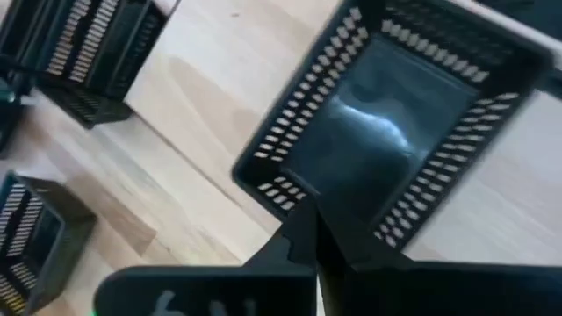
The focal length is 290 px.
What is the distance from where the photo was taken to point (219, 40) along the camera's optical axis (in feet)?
0.816

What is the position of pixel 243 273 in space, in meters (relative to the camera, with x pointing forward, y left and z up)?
(0.033, 0.005, -0.014)

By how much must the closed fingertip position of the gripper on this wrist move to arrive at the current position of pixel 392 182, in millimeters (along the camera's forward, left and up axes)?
(95, -69, 1)

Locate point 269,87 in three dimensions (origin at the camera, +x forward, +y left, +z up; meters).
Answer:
(0.233, 0.013, 0.059)

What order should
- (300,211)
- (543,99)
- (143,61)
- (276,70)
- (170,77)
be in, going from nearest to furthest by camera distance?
1. (300,211)
2. (543,99)
3. (276,70)
4. (170,77)
5. (143,61)

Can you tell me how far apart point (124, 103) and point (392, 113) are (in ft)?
0.936

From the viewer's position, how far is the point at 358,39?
0.203 meters

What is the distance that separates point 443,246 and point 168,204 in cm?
27.9

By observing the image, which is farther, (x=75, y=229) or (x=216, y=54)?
(x=75, y=229)

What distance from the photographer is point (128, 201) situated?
0.344 m

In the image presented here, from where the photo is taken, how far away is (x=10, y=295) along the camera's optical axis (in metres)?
0.358

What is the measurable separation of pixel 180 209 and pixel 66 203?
15.1 cm

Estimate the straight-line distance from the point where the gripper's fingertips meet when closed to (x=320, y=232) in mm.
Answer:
27

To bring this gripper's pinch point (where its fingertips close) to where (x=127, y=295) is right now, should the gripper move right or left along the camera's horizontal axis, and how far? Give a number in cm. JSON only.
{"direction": "left", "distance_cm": 3.0}

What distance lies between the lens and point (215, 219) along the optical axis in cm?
30.4

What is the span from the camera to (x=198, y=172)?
310 mm

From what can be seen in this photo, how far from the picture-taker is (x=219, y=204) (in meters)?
0.301

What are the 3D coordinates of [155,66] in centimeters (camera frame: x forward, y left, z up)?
(27.3, 12.6, 9.1)

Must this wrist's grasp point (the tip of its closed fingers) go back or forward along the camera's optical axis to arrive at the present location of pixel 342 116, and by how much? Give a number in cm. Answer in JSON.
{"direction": "forward", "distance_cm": 10.6}

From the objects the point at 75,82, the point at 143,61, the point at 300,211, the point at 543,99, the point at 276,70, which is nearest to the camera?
the point at 300,211

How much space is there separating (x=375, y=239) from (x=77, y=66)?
1.363ft

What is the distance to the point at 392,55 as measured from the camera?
204 mm

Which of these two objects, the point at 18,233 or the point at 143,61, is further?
the point at 18,233

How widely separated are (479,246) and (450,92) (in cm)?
10.5

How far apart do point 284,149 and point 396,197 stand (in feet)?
0.300

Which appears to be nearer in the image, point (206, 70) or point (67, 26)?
point (206, 70)

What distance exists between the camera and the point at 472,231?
0.184 meters
